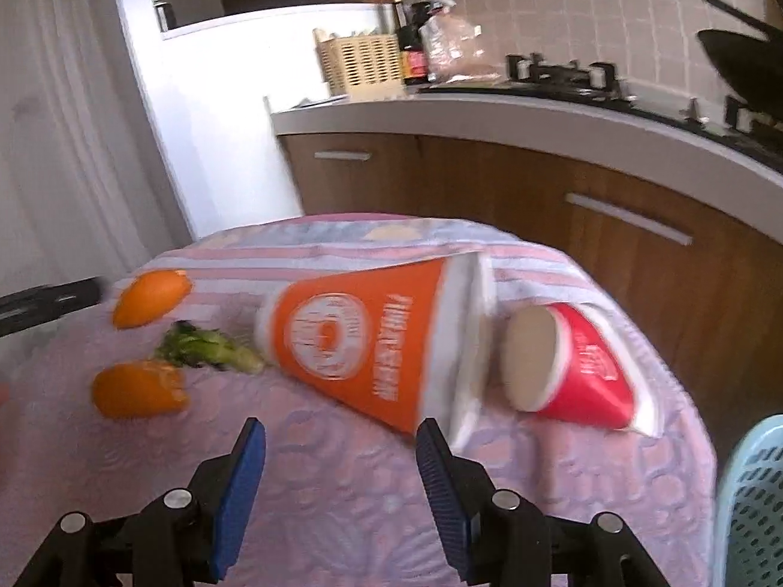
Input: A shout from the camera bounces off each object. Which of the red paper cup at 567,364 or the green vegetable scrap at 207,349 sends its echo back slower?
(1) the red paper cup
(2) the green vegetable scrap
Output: (2) the green vegetable scrap
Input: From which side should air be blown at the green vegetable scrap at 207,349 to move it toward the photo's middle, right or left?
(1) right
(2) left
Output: (2) left
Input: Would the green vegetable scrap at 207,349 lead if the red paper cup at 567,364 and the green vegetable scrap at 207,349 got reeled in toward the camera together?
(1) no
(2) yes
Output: (1) no
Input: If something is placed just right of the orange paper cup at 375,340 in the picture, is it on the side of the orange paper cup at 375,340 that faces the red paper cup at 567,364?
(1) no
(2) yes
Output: (2) yes
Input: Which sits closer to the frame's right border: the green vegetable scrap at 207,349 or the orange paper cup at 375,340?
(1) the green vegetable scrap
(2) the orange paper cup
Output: (2) the orange paper cup
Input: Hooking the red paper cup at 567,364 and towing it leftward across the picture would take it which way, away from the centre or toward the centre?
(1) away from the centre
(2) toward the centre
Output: (2) toward the centre
